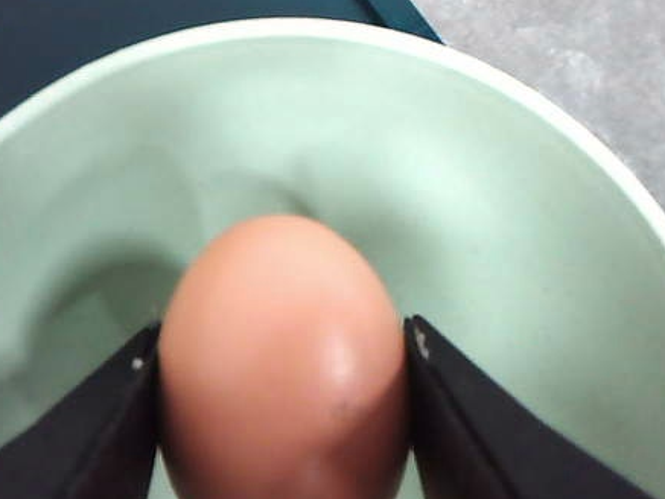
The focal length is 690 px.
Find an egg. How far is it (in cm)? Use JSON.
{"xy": [286, 414], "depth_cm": 9.8}
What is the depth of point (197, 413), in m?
0.103
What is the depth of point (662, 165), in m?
0.188
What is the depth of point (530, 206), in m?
0.130
